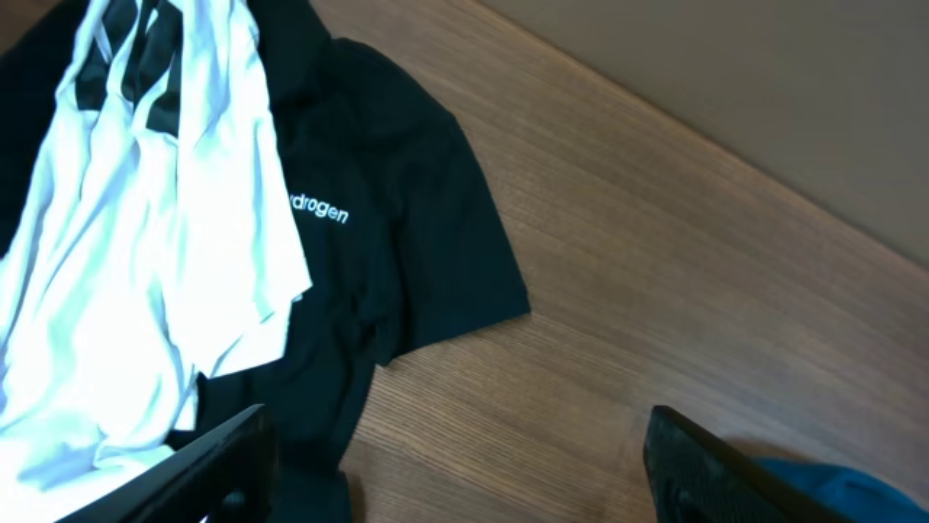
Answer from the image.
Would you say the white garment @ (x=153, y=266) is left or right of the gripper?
left

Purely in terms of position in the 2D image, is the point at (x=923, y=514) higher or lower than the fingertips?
lower

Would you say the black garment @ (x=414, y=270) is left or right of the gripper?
left

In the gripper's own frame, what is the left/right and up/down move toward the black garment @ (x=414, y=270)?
3.9 cm to the left / 9.2 cm down

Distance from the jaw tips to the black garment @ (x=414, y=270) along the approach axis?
25.0 cm

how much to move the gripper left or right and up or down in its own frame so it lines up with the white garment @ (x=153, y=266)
19.9 cm to the left / 6.1 cm down

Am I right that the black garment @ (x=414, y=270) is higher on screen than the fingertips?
yes

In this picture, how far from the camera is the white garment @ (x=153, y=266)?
29.8 cm

